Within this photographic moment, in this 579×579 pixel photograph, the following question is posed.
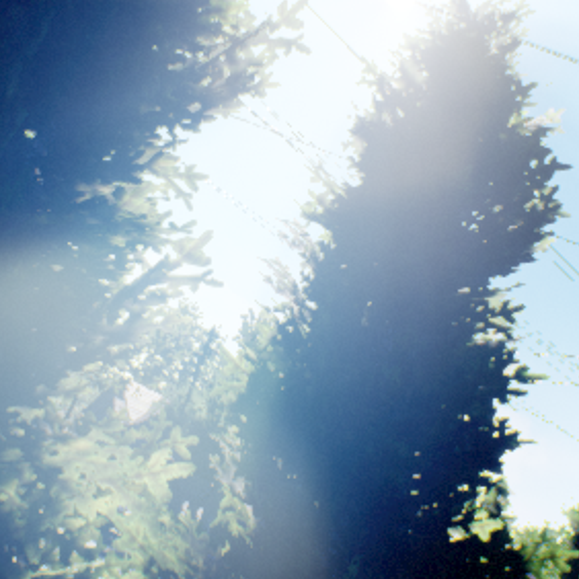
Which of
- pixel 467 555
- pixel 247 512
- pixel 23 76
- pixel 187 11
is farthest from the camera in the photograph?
pixel 247 512

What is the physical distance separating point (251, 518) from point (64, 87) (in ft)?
20.9

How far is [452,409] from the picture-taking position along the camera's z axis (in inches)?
319

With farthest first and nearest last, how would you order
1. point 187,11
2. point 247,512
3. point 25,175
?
1. point 247,512
2. point 187,11
3. point 25,175

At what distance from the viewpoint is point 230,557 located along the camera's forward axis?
21.6 ft

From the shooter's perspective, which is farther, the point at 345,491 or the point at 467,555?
the point at 345,491

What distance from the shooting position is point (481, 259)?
952cm

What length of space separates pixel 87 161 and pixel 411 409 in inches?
206

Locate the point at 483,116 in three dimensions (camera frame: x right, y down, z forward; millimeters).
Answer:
(2870, -2647, 9801)

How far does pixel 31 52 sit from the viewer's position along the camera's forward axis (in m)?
4.72

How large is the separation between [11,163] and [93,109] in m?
1.20

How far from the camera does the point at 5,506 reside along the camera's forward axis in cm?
528

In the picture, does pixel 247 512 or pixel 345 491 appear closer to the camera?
pixel 345 491

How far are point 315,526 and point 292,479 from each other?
112 cm

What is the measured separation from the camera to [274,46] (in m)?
6.68

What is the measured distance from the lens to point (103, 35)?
5.66 metres

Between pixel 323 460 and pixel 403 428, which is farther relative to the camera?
pixel 403 428

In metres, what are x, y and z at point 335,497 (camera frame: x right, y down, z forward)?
(0.53, 2.46, 8.36)

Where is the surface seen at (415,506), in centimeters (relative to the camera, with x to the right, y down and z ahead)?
(142, 242, 801)

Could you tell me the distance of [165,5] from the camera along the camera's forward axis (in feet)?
19.4

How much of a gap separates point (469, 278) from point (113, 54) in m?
5.97

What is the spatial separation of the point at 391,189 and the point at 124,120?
5265 mm

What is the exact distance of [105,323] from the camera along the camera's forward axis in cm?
662
